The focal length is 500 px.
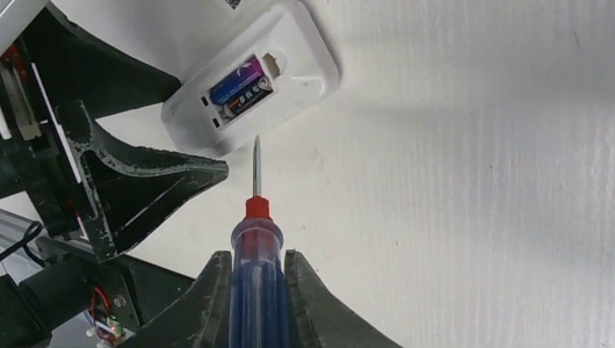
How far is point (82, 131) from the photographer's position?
0.18 meters

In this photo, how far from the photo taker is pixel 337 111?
254mm

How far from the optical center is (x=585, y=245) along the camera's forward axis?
0.21 m

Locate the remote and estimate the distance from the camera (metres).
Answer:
[284,59], 0.243 metres

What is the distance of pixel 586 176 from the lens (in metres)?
0.20

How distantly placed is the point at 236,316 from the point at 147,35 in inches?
9.79

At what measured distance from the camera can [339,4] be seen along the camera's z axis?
23.1cm

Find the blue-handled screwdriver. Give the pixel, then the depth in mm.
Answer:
(260,346), 111 mm

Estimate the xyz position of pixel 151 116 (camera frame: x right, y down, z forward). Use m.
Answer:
(-0.111, -0.041, 0.348)

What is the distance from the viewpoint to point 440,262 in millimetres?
251

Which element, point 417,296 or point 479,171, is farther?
point 417,296

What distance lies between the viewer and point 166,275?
426mm

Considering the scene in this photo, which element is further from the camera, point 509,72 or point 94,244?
point 94,244

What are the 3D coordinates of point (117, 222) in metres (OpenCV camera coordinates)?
(-0.095, 0.024, 0.242)

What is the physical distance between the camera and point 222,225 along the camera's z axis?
1.144ft

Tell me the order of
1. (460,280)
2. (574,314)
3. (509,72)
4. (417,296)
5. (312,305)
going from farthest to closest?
(417,296)
(460,280)
(574,314)
(509,72)
(312,305)

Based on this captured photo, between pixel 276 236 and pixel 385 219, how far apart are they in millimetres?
123

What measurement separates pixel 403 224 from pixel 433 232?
0.62 inches

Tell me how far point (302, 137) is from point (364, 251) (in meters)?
0.07
